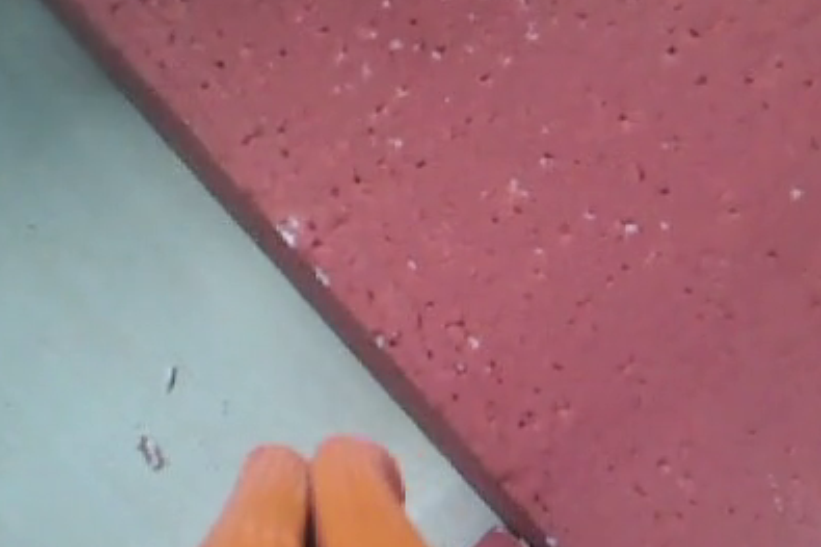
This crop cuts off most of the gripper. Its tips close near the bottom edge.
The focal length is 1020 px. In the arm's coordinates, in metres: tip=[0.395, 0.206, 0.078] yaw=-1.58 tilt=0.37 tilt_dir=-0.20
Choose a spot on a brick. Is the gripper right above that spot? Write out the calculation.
Brick: at (578, 88)
Going straight down, the gripper lands at: (275, 405)
Error right in the image ≈ 0.048 m
Error up in the image ≈ 0.060 m
Image right, in the arm's axes = (cos(yaw), sin(yaw)) = (cos(-1.58), sin(-1.58)) = (-0.009, -1.000)
Image up, in the arm's axes = (-sin(yaw), cos(yaw)) = (1.000, -0.009)
Move = error right * image right + error up * image up = 0.048 * (-0.009, -1.000) + 0.060 * (1.000, -0.009) = (0.060, -0.049) m
Goal = tip + move = (0.395, 0.206) + (0.060, -0.049) = (0.455, 0.157) m
Length of the move = sqrt(0.060^2 + (-0.049)^2) = 0.077 m
Lined up (within 0.02 m)? 0.077 >= 0.02, so no
